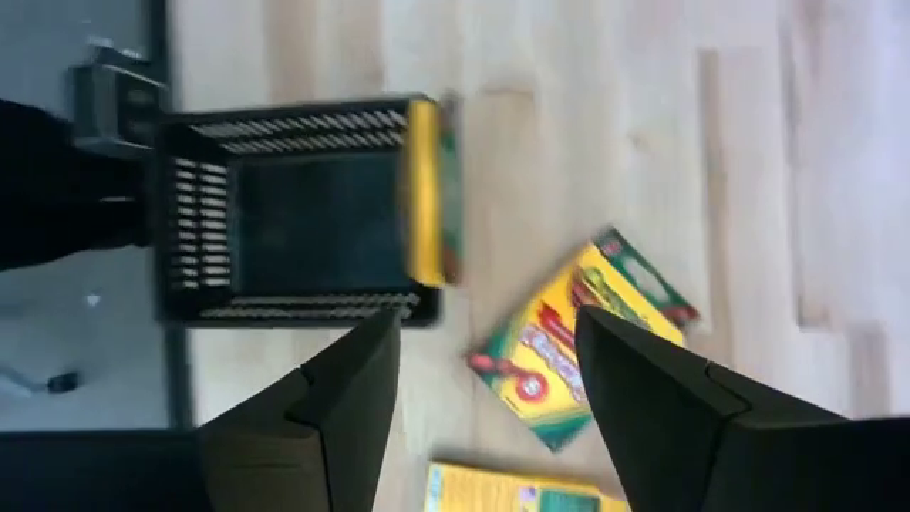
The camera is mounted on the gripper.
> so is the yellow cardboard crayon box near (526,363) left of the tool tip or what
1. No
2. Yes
1.
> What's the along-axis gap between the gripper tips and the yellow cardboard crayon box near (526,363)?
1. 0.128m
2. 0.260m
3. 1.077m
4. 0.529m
1.
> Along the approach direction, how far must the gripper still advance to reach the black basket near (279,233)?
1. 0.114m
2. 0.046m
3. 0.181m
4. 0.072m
3.
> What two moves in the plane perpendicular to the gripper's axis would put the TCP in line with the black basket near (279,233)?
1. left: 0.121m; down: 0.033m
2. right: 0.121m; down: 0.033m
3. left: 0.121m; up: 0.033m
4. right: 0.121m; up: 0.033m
1.
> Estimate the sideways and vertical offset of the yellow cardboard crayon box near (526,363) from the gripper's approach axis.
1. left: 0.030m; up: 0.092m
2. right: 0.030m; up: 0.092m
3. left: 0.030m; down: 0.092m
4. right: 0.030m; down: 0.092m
4.
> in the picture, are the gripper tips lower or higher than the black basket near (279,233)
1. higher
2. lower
2.
